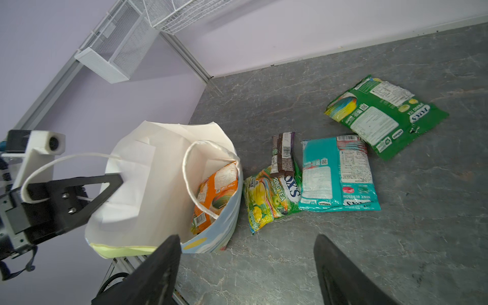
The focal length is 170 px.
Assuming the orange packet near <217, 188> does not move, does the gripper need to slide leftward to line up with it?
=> Yes
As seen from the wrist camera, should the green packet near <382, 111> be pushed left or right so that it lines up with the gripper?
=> Left
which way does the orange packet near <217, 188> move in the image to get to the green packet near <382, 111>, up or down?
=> Up
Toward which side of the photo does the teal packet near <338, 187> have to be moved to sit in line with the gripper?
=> Left
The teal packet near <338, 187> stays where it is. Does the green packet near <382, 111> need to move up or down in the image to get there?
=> Down
